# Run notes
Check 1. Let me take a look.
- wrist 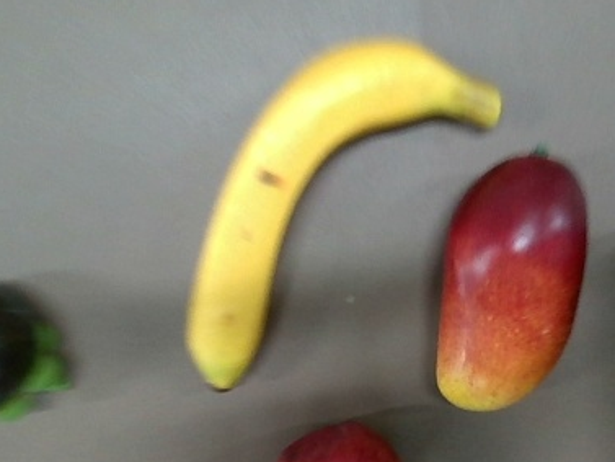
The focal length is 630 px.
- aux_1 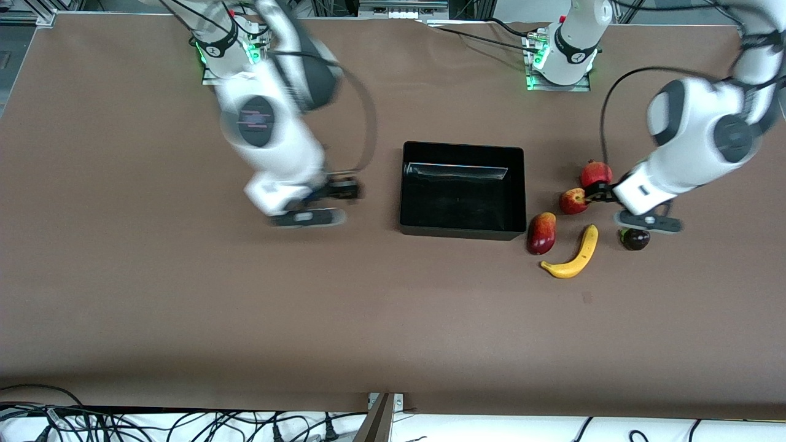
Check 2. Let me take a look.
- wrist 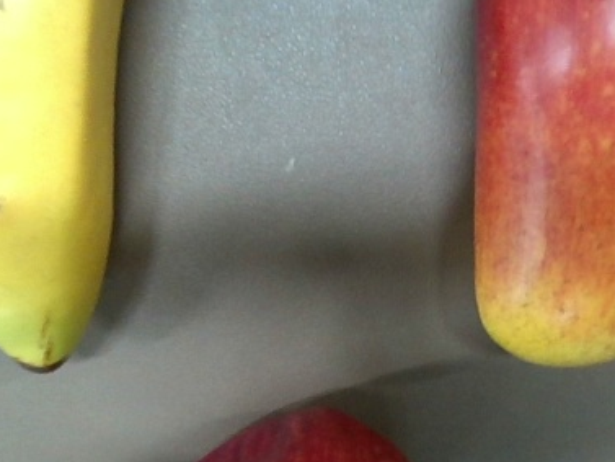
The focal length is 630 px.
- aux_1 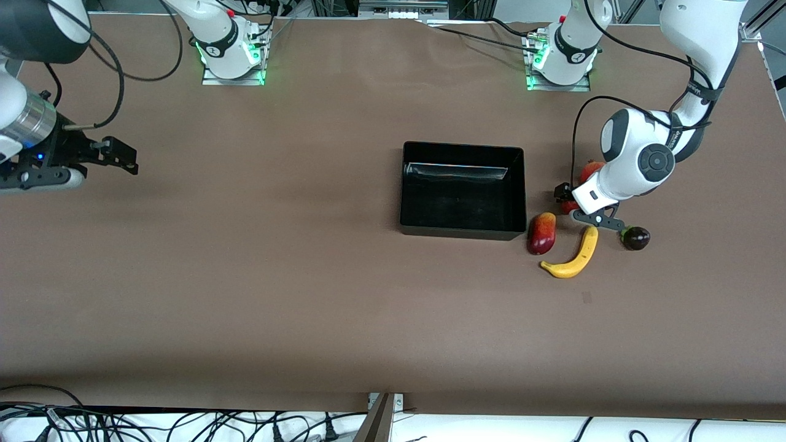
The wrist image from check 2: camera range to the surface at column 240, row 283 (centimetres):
17.0
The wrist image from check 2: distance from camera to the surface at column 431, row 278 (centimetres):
16.9
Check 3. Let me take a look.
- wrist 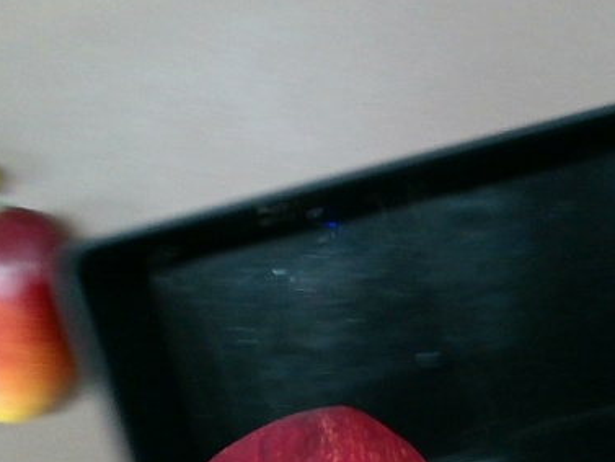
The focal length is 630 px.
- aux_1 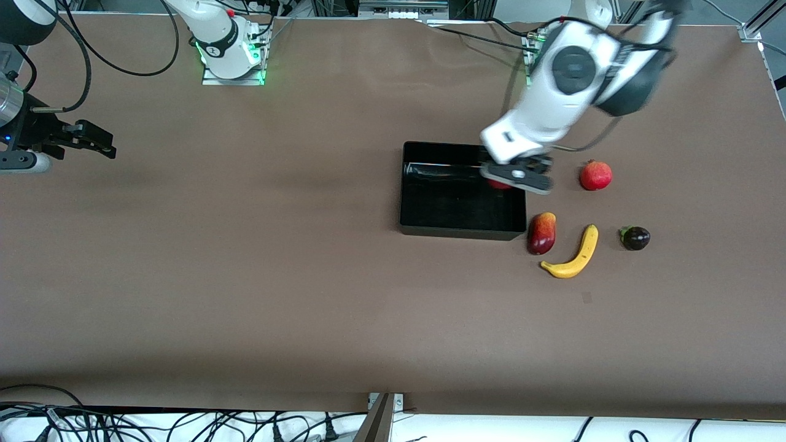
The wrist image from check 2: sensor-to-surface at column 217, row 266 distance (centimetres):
17.0
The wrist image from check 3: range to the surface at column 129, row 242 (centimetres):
31.5
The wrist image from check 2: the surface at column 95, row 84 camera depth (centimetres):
13.6
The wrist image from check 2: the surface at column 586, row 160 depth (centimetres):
11.4
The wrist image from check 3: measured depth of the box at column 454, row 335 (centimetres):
38.6
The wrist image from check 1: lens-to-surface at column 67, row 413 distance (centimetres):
33.1
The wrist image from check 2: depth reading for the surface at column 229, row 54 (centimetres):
16.1
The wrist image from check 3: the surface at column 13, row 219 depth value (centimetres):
35.4
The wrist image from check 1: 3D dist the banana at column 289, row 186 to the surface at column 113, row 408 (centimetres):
15.3
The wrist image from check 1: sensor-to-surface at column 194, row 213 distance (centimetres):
31.8
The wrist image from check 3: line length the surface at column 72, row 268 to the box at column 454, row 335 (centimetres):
22.2
